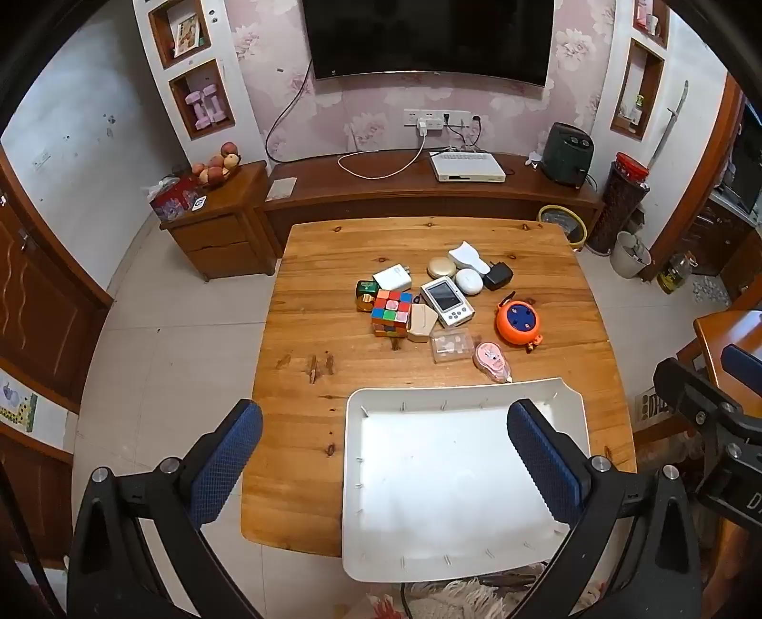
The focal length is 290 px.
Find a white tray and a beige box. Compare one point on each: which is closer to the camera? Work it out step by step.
White tray: pixel (456, 400), depth ≈ 38.9 cm
Beige box: pixel (422, 323), depth ≈ 46.1 cm
Compare the depths: 38.9 < 46.1
Closer: white tray
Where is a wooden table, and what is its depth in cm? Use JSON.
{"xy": [305, 294], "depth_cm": 53.3}
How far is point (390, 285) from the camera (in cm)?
50.0
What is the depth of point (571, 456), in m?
0.067
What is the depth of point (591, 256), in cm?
138.9
